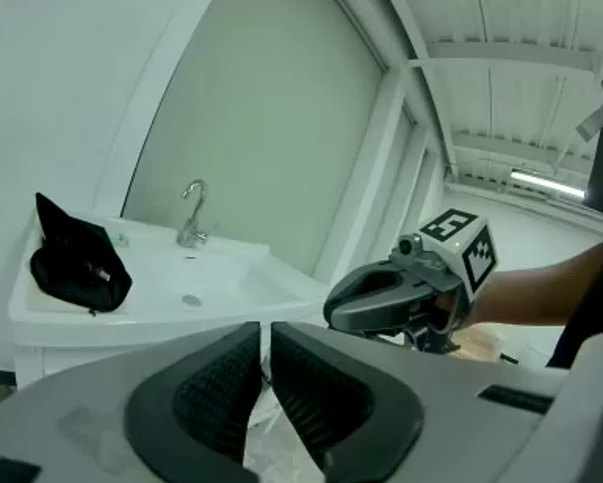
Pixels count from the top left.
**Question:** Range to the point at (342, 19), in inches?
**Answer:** 50.3

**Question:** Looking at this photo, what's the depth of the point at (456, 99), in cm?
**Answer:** 232.3

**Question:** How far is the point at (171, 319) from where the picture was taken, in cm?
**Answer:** 39.4

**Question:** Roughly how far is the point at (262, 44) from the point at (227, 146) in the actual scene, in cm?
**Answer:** 56.9

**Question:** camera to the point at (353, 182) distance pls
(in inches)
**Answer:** 77.6

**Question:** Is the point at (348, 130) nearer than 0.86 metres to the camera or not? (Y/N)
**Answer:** N

